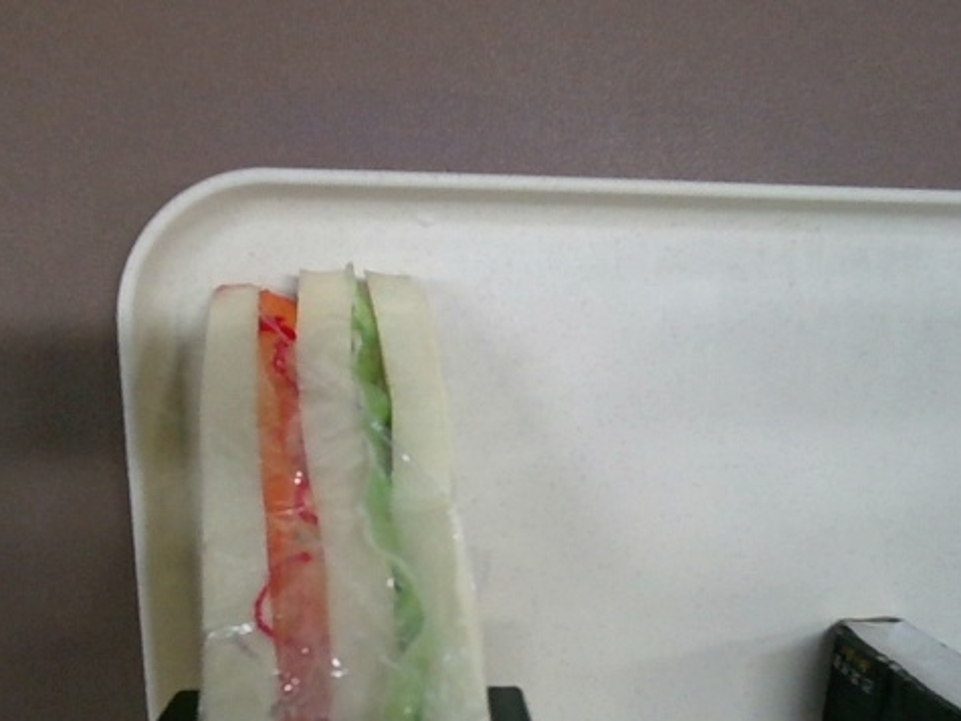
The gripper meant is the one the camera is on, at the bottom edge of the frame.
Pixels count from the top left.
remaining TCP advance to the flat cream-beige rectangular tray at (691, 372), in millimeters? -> ~52 millimeters
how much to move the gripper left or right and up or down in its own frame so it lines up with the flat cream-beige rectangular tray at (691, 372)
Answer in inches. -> Right 2.9 inches / up 2.7 inches
